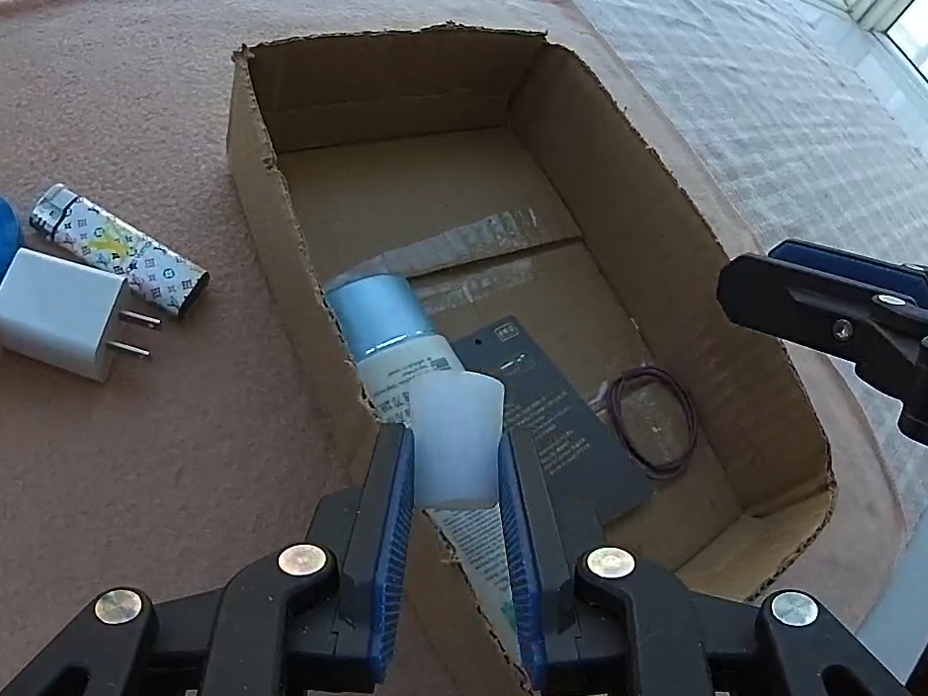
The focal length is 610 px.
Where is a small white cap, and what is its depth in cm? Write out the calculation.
Pixel: (455, 409)
Endpoints: (455, 372), (455, 508)
Apparent size = 508 − 372 = 136 px
Actual size ≈ 2.9 cm
Distance from the camera = focal length × actual size ÷ apparent size = 610 × 2.9 ÷ 136 = 13.0 cm
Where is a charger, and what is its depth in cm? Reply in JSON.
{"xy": [54, 310], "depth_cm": 17.3}
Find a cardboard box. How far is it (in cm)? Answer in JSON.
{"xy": [477, 163], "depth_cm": 30.5}
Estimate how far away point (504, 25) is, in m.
0.407
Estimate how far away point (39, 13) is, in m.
0.263
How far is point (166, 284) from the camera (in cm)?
20.7
